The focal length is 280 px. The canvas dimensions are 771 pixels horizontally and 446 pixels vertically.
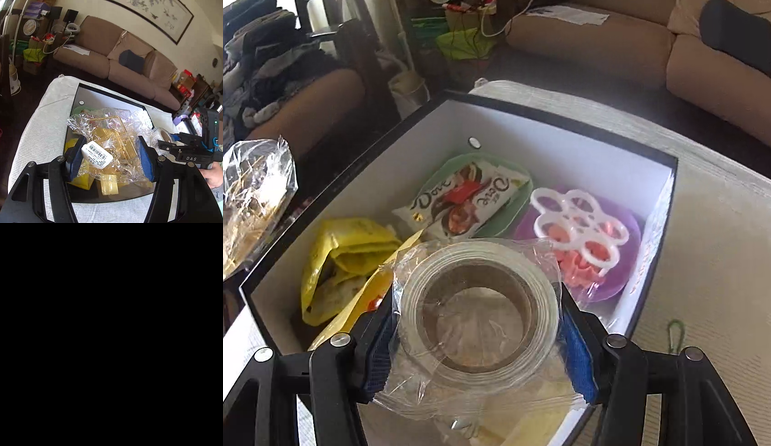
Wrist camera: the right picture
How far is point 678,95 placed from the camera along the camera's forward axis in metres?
0.690

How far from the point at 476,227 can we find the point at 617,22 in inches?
41.24

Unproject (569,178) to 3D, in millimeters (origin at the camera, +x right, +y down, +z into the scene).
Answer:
(87, -52, 325)

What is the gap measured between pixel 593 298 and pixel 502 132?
214 mm

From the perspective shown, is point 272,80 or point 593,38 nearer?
point 272,80

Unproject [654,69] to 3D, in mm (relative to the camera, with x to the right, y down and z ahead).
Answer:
(515, -478, 695)

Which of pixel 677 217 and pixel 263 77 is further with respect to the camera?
pixel 263 77

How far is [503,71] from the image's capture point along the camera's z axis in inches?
41.64

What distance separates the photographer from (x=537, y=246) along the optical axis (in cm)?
11.6

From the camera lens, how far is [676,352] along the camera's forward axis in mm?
227

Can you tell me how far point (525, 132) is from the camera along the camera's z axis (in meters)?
0.309

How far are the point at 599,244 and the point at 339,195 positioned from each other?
0.263 metres

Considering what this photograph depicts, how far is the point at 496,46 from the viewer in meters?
1.064

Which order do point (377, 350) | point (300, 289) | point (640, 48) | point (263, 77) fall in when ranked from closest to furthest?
point (377, 350) → point (300, 289) → point (263, 77) → point (640, 48)

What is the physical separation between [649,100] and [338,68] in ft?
3.419

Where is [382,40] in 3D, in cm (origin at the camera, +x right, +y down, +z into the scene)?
(-59.6, -97.0, 117.1)

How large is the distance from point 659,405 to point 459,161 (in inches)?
15.02

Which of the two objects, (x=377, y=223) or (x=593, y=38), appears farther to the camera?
(x=593, y=38)

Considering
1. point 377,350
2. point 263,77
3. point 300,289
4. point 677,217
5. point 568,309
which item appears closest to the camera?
point 377,350

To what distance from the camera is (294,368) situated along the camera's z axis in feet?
0.194

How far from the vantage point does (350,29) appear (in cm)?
62.1

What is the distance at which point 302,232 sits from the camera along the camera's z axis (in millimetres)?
228

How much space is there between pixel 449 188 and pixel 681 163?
1.149 ft
